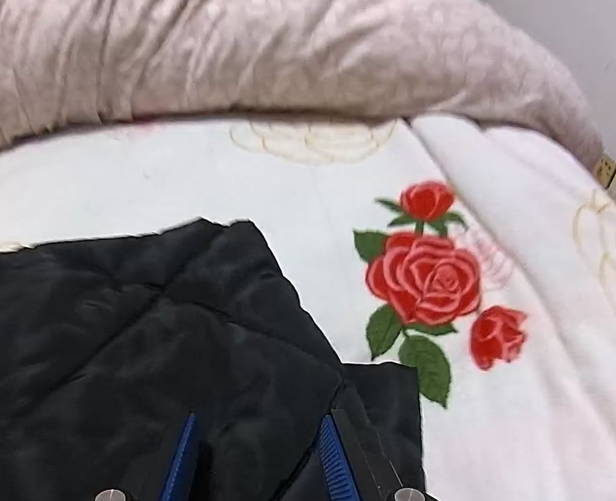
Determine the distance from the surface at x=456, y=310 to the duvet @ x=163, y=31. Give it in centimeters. about 43.8 centimetres
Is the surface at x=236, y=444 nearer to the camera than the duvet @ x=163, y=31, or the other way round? the surface at x=236, y=444
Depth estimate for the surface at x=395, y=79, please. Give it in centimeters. about 40.5 centimetres
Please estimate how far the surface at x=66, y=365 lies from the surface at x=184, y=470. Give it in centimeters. about 7.1 centimetres
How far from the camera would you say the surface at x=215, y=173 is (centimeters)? about 38.2 centimetres
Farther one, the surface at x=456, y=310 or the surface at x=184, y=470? the surface at x=456, y=310
